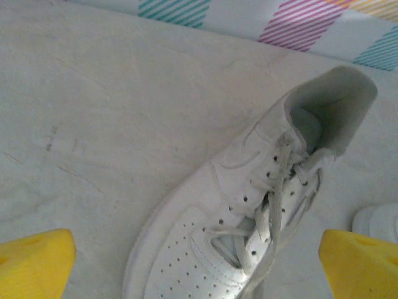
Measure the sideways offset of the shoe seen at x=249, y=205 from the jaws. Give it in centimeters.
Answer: Right by 3.9 cm.
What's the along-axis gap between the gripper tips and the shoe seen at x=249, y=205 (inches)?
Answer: 3.0 in.
